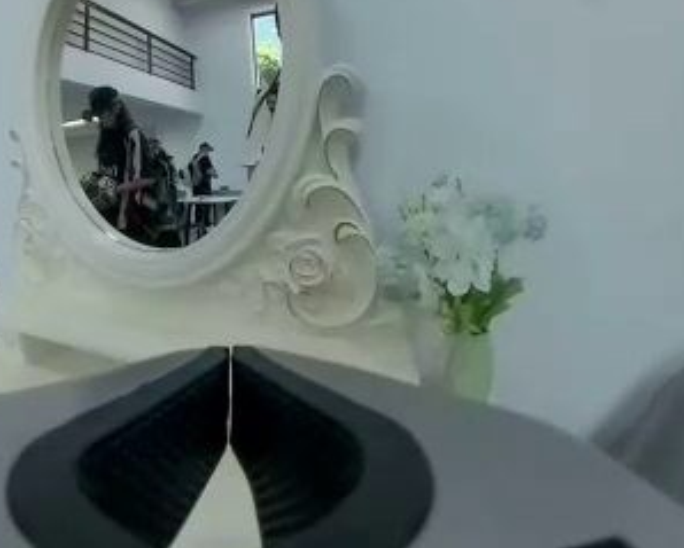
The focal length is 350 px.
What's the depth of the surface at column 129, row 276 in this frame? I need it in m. 0.432
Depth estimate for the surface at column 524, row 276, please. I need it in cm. 40.5
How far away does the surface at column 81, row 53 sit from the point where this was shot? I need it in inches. 13.6
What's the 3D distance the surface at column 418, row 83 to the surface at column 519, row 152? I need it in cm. 13.9
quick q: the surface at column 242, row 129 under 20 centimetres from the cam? no
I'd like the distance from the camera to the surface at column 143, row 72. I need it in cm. 36.7
